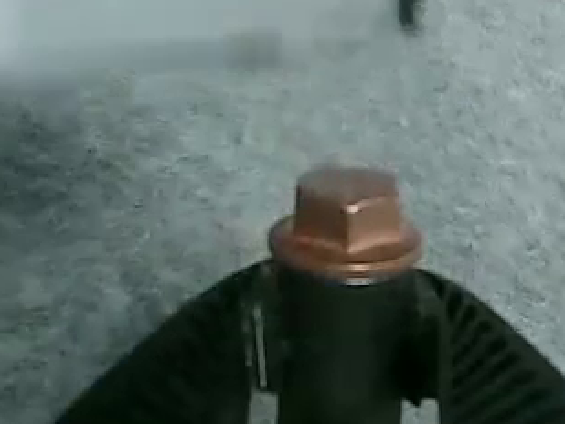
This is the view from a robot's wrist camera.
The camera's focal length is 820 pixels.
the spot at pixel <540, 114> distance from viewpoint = 365 millimeters.
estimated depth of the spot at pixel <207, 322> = 113 millimeters.
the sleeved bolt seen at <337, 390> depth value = 117 millimeters.
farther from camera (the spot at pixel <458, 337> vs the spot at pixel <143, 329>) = The spot at pixel <143, 329>.
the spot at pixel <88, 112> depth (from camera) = 314 millimeters.
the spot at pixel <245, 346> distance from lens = 113 millimeters.
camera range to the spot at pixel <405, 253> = 114 millimeters.
